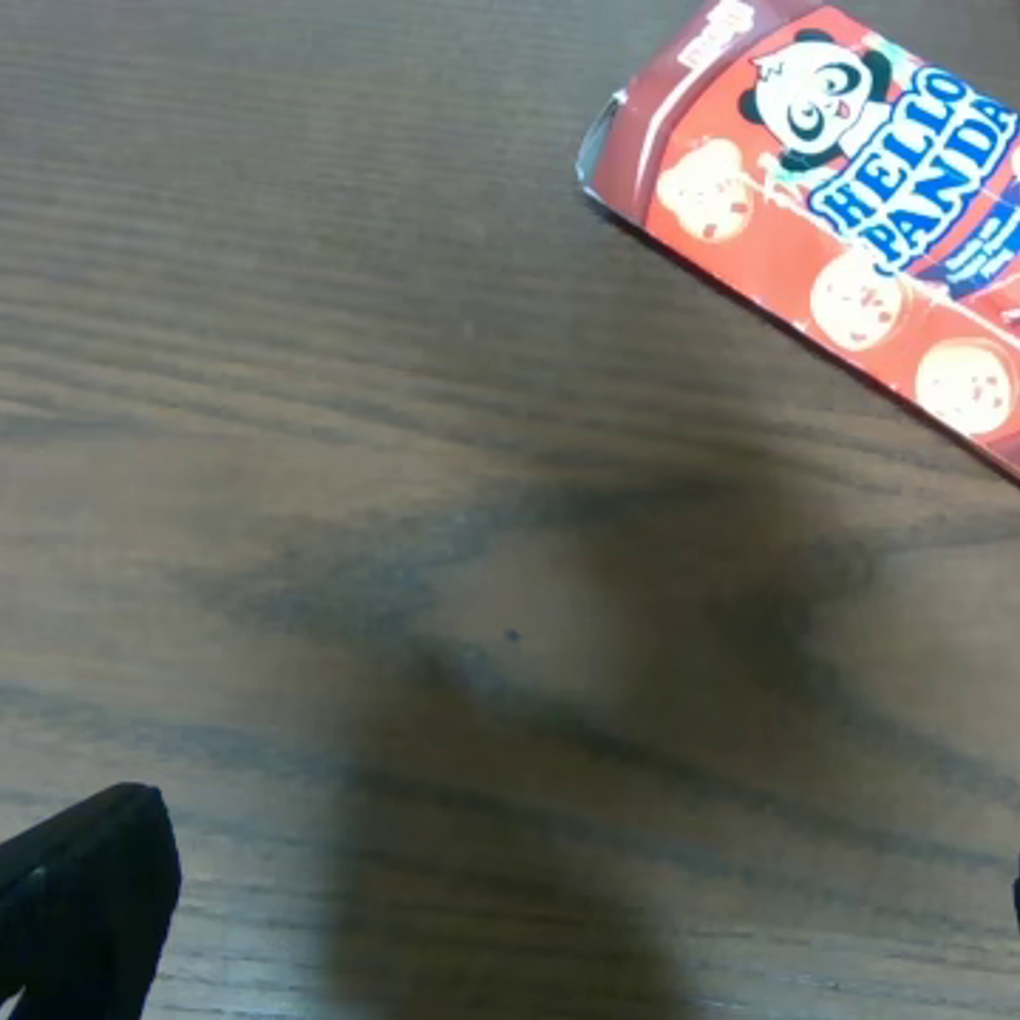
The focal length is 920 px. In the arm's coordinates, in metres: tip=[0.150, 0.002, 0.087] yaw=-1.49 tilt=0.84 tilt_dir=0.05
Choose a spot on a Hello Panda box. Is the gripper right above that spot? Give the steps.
Hello Panda box: at (964, 256)
Spot straight below the gripper: (566, 861)
Error right in the picture ≈ 0.082 m
Error up in the picture ≈ 0.122 m
Picture right, in the arm's axes = (cos(yaw), sin(yaw)) = (cos(-1.49), sin(-1.49)) = (0.081, -0.997)
Picture up, in the arm's axes = (-sin(yaw), cos(yaw)) = (0.997, 0.081)
Move = error right × picture right + error up × picture up = 0.082 × (0.081, -0.997) + 0.122 × (0.997, 0.081) = (0.128, -0.072) m
Target = tip + move = (0.150, 0.002) + (0.128, -0.072) = (0.278, -0.070) m
Distance to move = √(0.128² + (-0.072)²) = 0.147 m
Lined up (within 0.02 m)? 0.147 ≥ 0.02, so no
